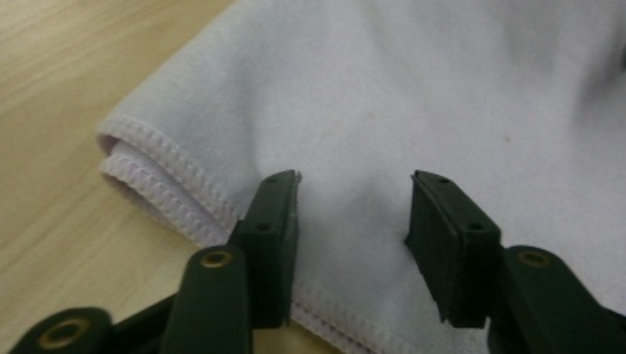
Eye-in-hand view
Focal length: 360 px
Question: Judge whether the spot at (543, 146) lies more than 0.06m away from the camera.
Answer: Yes.

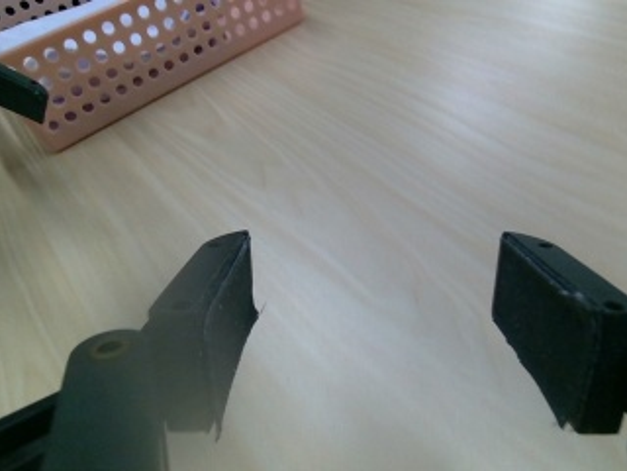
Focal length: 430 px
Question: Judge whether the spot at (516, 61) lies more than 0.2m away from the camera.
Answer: Yes.

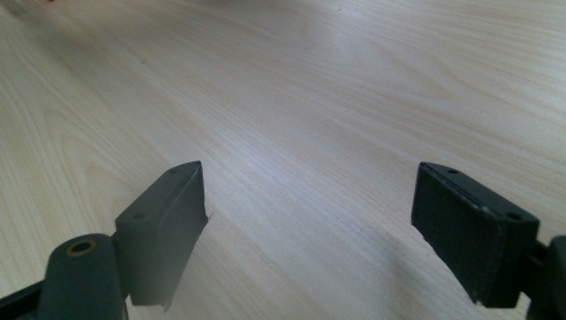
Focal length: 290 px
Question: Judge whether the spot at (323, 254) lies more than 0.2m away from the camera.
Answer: No.

